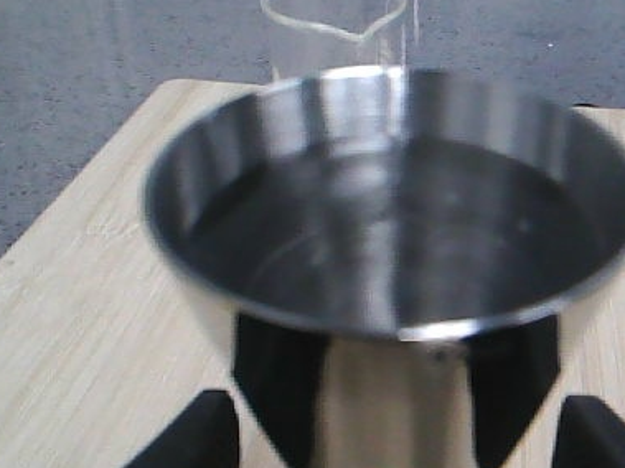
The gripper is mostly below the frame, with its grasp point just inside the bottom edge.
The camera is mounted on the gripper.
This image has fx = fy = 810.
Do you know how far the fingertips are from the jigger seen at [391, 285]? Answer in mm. Close to 36 millimetres.
